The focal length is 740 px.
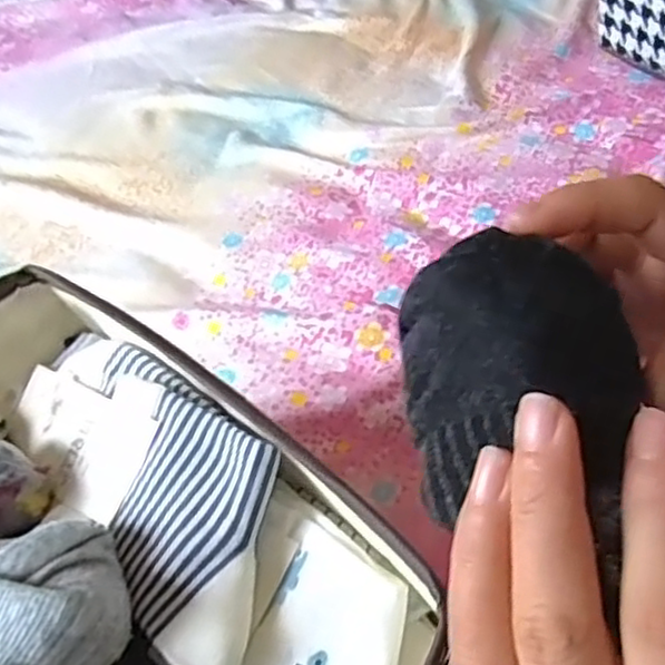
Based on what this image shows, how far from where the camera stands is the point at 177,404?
314mm

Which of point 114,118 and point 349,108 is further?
point 114,118

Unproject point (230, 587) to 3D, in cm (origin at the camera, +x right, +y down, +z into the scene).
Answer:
(-3.2, 8.9, 27.5)

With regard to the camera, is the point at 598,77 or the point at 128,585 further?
the point at 598,77

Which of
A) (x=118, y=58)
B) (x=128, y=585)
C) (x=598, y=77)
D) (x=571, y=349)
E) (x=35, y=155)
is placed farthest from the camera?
(x=118, y=58)

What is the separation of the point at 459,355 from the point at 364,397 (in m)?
0.299

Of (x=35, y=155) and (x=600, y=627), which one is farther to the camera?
(x=35, y=155)

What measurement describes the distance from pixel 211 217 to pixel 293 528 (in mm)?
387

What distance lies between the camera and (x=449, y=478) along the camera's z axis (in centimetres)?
17.5

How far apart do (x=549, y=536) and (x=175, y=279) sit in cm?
48.8

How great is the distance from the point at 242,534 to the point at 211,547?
1.1 centimetres

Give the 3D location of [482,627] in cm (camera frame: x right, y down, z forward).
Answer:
(3.2, 6.2, 15.2)

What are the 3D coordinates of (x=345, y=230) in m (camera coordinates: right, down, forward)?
(0.016, -0.079, 0.581)

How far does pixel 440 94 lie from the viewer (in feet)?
2.202

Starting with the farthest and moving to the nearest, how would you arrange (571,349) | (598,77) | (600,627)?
(598,77) > (571,349) > (600,627)

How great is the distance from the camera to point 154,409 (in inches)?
12.50

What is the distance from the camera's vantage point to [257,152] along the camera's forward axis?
67.4 centimetres

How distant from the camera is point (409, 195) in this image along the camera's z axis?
1.940 feet

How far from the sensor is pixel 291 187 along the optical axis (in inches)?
24.82

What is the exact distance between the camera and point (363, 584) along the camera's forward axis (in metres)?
0.260

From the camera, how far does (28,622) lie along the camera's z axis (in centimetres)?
25.9

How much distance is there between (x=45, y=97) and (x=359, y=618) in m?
0.719

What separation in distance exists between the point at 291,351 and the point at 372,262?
9.0cm
